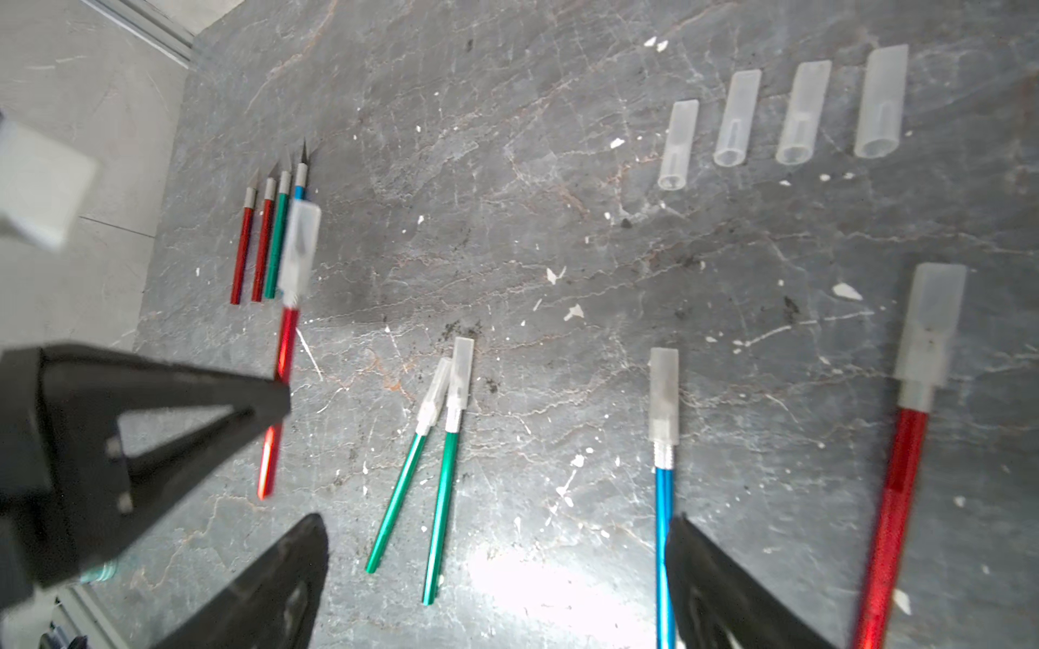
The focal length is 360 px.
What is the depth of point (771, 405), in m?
0.153
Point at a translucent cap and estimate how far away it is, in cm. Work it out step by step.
Position in the image: (662, 357)
Edges: (663, 348), (663, 443)
Apparent size = 443 − 348 = 95 px
Real size ≈ 4.1 cm
Depth = focal length × real size / apparent size = 360 × 4.1 / 95 = 15.5 cm
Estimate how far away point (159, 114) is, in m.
0.559
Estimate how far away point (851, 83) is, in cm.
15.4
